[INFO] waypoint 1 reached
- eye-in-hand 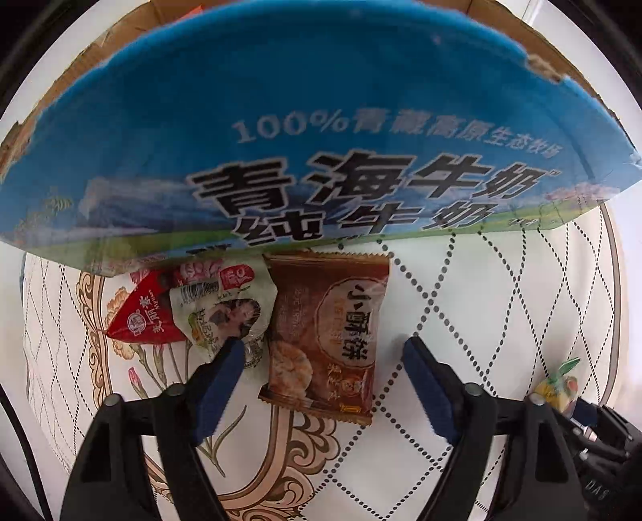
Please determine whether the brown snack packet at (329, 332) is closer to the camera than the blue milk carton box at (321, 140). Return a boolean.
False
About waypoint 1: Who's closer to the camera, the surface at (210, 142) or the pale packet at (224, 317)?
The surface at (210, 142)
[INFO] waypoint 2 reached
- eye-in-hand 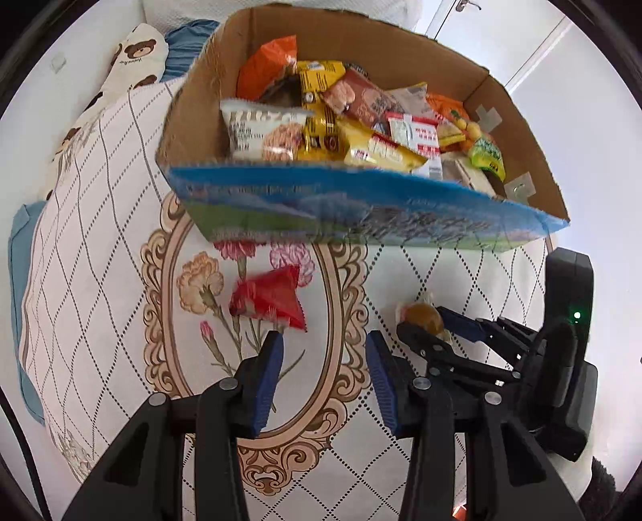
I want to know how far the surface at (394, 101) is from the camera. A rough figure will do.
Around 219 millimetres
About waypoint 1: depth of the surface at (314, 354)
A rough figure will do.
Around 118 millimetres
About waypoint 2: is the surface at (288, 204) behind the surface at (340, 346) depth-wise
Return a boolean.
False
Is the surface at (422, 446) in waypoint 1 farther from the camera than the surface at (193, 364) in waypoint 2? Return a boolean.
False
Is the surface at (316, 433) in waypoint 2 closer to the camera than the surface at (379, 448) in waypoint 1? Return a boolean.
False
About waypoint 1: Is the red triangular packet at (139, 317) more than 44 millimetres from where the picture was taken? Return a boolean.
True
